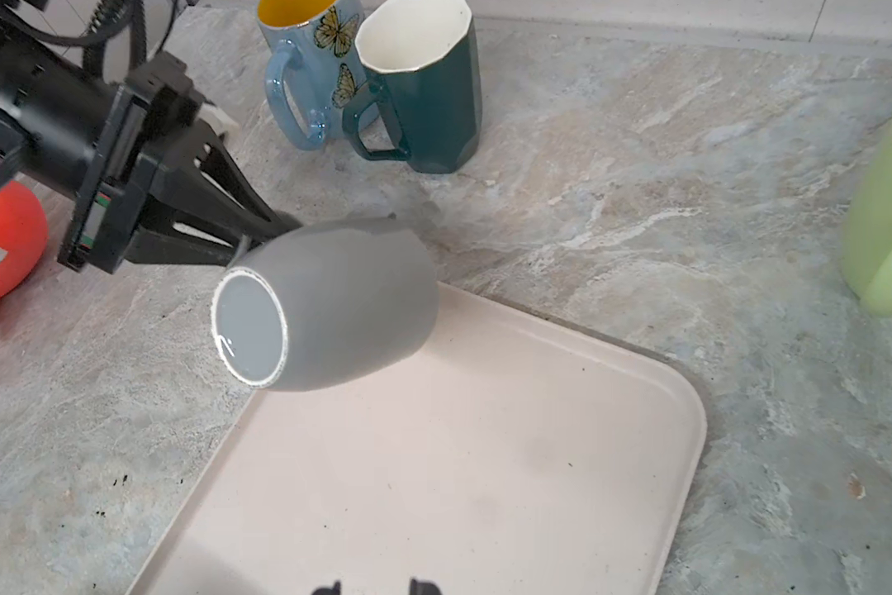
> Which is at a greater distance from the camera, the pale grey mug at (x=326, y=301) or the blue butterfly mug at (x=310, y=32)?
The blue butterfly mug.
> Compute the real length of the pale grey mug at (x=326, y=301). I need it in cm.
11.4 cm.
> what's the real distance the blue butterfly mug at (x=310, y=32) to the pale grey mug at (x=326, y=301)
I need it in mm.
275 mm.
